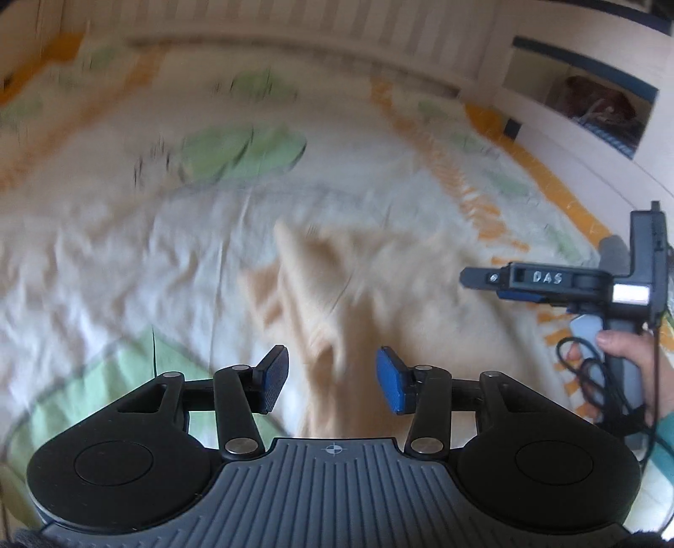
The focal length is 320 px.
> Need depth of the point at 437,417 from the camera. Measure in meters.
It's 0.071 m away.
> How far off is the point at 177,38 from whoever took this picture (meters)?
I'd say 0.752 m.
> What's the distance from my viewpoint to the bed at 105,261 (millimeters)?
Around 237 mm.
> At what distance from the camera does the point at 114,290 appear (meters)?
The point at 114,290 sits about 0.218 m away.
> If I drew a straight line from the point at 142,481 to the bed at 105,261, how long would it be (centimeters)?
Looks like 26.5 cm.
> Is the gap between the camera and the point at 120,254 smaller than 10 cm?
no
